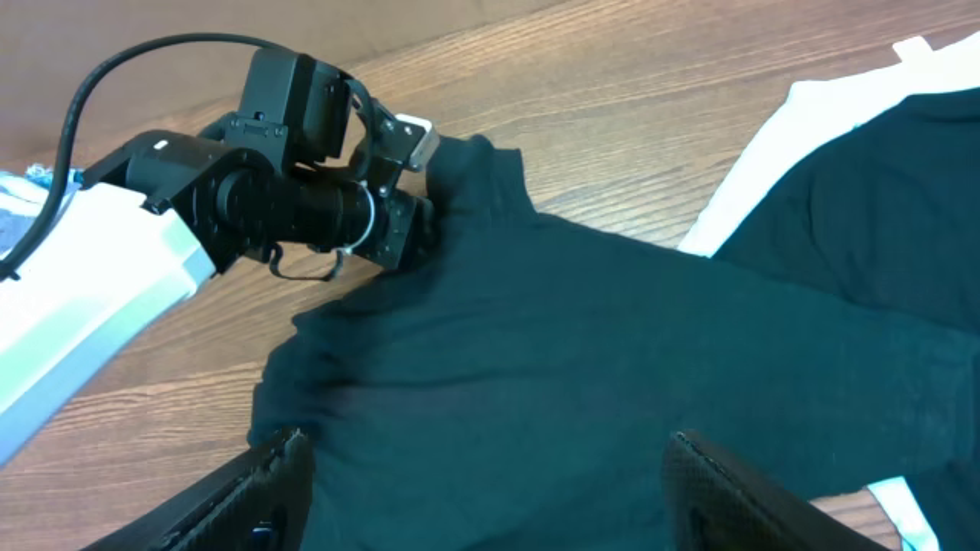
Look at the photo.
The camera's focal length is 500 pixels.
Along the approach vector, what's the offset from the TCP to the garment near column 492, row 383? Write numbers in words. three hundred four millimetres
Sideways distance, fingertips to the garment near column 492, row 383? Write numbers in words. right: four millimetres
